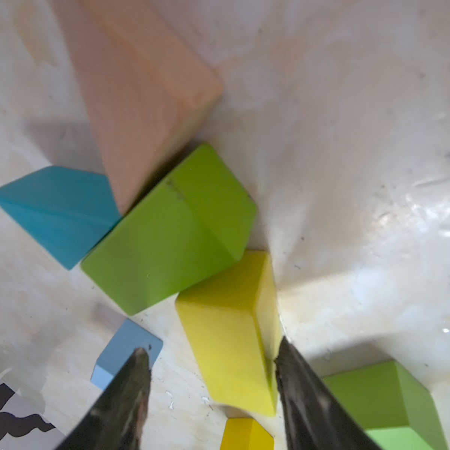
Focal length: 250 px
How far is the light green block near column 180, row 238 from where the picture was taken (inches)? 2.9 inches.
Camera-to-blue block near column 60, row 203 range (inches)? 3.5 inches.
Estimate the left/right move needed to align the gripper with the blue block near column 60, row 203. [inches] Left by 2.2 inches.
Should the TCP slide left or right to align with the light green block near column 180, row 238? Left.
